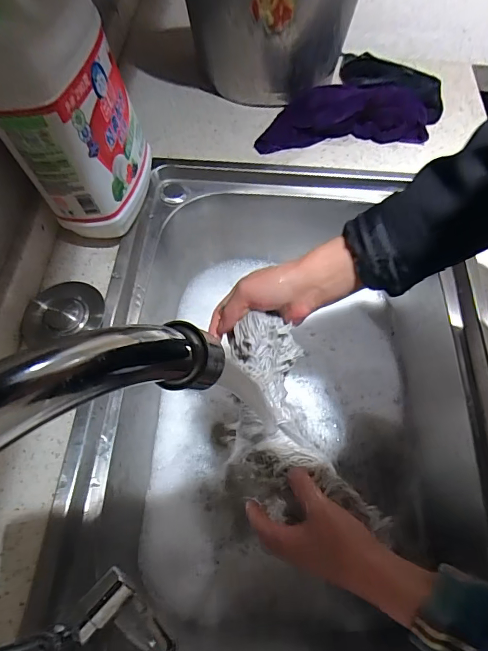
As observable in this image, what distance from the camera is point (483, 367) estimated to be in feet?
1.423

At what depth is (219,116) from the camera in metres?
0.645

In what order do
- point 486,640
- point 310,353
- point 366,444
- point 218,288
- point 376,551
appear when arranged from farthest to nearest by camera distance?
point 218,288
point 310,353
point 366,444
point 376,551
point 486,640

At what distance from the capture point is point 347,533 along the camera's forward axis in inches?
12.00

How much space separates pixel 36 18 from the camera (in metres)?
0.356

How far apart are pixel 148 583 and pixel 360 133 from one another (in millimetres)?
649

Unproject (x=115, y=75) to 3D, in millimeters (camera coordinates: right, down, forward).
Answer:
(-130, -249, 449)

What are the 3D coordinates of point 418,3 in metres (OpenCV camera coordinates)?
(0.335, -0.605, 0.844)

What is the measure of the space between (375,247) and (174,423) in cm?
33.4

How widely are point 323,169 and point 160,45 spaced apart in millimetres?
404

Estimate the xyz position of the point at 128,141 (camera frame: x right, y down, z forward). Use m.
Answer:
(-0.124, -0.193, 0.467)

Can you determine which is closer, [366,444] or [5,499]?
[5,499]

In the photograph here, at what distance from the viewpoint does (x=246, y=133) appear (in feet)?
2.019

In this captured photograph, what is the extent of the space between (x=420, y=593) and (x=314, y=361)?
355 millimetres

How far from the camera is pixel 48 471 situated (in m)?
0.365

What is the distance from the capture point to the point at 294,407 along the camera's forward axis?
0.566 metres

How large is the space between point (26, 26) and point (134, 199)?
0.173 meters

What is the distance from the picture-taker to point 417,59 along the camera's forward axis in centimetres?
72.0

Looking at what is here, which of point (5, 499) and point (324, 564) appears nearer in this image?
point (324, 564)

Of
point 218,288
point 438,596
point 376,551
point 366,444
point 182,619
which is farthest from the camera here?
point 218,288

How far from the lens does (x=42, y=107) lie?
0.368m

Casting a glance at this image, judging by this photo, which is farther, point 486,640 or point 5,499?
point 5,499

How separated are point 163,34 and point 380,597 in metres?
0.873
